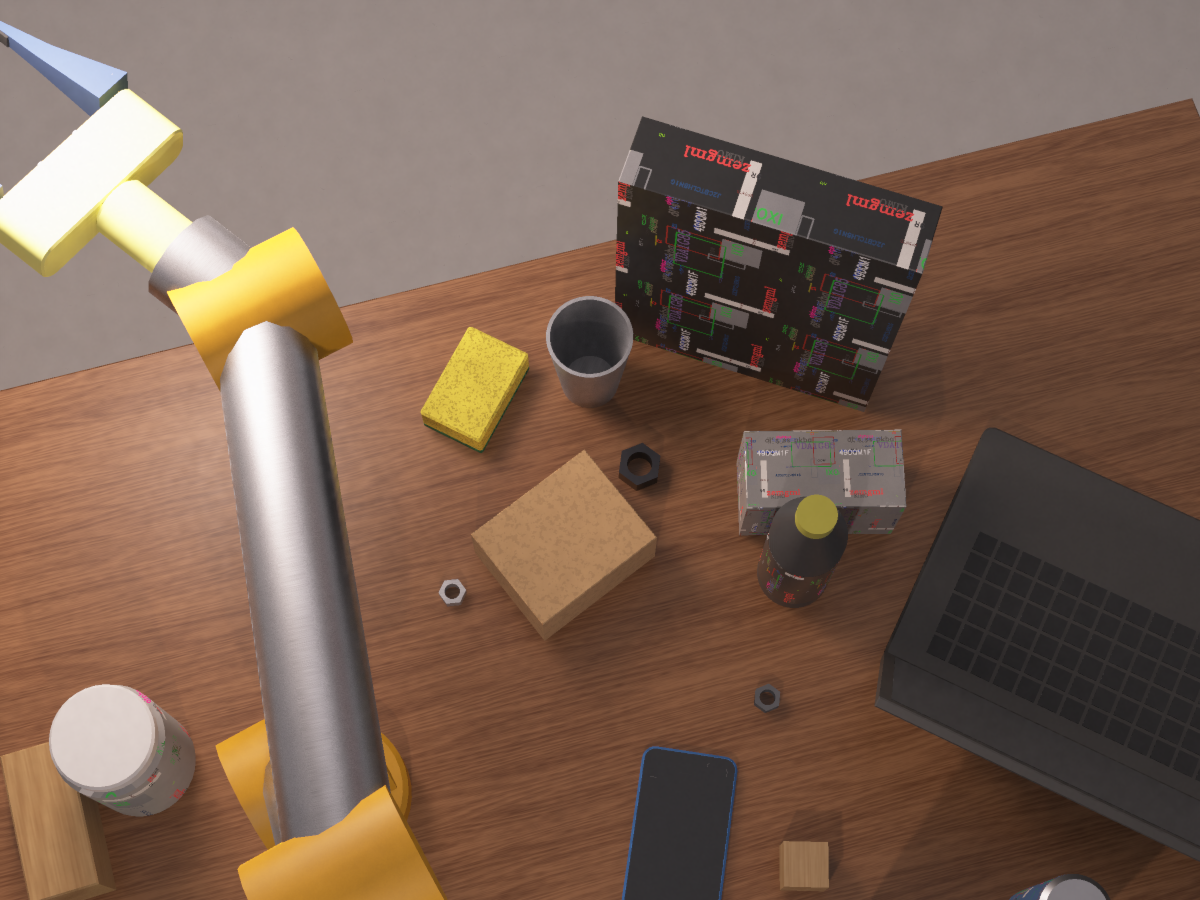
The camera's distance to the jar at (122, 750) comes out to 4 feet.
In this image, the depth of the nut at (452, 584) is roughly 5 feet.
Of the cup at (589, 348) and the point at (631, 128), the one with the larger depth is the point at (631, 128).
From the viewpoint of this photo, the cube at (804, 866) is 5 feet away.
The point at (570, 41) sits 8 feet from the camera.
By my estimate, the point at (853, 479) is 5 feet from the camera.
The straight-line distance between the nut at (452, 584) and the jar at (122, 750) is 1 foot.
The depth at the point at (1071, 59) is 8 feet.
